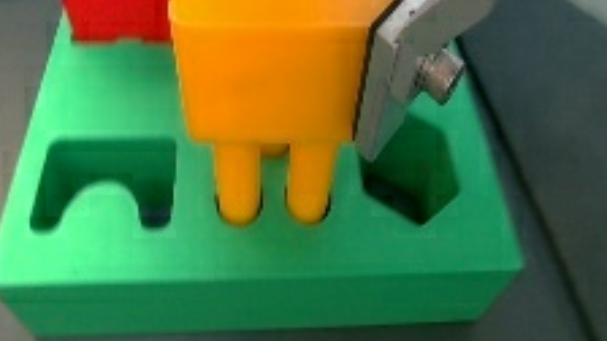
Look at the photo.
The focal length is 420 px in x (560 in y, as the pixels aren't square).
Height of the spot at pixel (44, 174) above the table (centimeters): 4.8
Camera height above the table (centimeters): 21.8
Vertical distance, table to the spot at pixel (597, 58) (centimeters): 5.2
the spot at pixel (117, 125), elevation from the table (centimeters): 5.0
